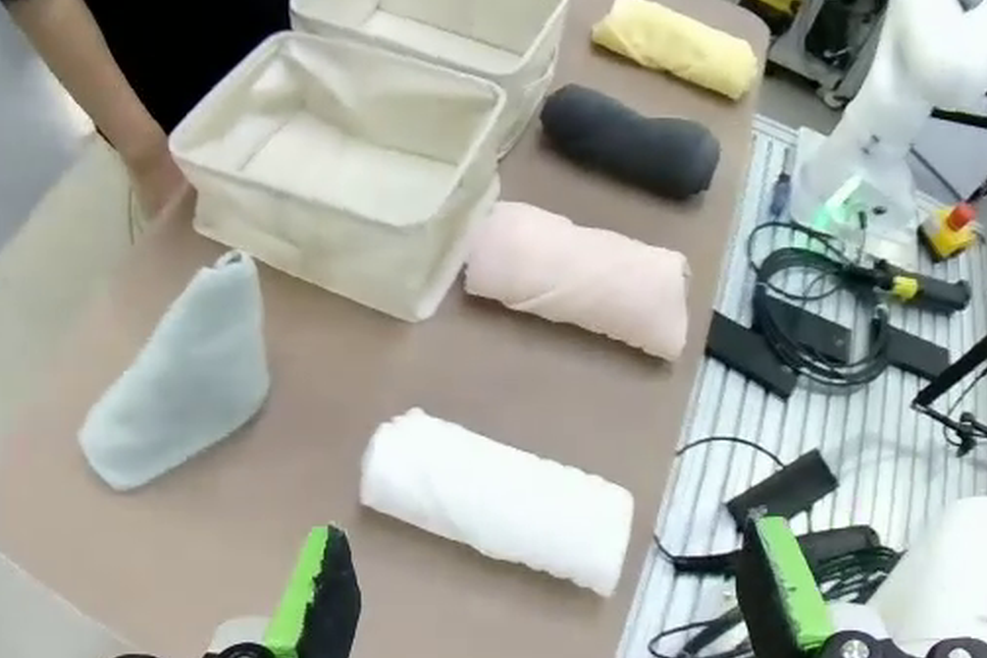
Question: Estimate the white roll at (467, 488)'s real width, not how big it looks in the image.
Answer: About 8.7 cm across.

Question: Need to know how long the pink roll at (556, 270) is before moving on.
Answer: Maybe 21.0 cm.

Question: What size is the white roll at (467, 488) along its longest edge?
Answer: Around 21.5 cm long.

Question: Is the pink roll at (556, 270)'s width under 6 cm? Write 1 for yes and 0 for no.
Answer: 0

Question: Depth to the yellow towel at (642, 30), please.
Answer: I'd say 89.5 cm.

